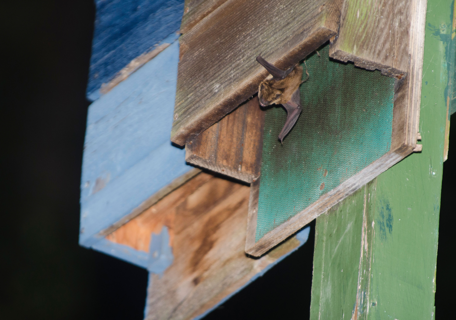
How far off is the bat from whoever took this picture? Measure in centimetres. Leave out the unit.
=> 92.5
